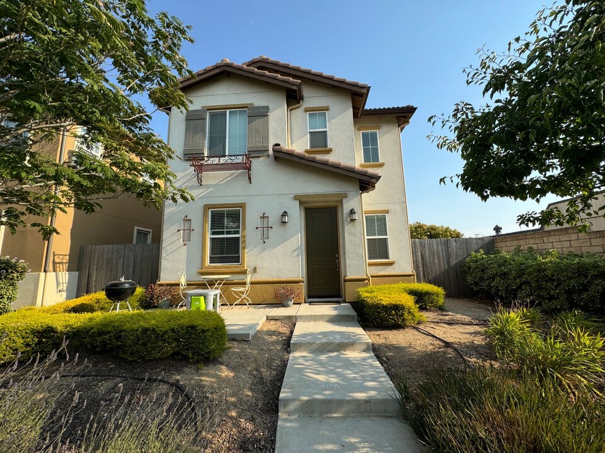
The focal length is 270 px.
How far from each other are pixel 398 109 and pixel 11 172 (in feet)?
34.7

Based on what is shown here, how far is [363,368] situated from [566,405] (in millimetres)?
2157

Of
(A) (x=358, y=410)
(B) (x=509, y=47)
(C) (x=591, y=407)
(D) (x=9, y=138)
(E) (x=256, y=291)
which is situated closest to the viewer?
(C) (x=591, y=407)

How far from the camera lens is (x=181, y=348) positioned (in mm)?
3801

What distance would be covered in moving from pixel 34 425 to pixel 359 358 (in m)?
3.73

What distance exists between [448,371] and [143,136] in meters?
7.66

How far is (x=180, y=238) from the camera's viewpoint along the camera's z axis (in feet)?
26.7

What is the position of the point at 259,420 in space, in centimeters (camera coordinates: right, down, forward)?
(-46, 210, 292)

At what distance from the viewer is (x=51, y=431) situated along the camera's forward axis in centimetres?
256

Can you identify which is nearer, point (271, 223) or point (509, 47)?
point (509, 47)

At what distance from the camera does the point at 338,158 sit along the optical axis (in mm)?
9242

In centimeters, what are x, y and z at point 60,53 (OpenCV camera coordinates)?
(-337, -241, 376)

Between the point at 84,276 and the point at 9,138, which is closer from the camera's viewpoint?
the point at 9,138

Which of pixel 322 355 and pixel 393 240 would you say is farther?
pixel 393 240

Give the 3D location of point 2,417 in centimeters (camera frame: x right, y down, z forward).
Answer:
(-235, 150, 212)

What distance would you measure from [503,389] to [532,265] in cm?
599

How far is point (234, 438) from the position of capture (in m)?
2.65

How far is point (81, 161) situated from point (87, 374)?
3355 millimetres

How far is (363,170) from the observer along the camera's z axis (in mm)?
7719

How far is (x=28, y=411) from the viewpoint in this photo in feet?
7.50

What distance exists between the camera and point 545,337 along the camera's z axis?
170 inches

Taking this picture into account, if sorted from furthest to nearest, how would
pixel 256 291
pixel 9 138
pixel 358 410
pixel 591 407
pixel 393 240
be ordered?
1. pixel 393 240
2. pixel 256 291
3. pixel 9 138
4. pixel 358 410
5. pixel 591 407

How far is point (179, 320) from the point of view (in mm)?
3996
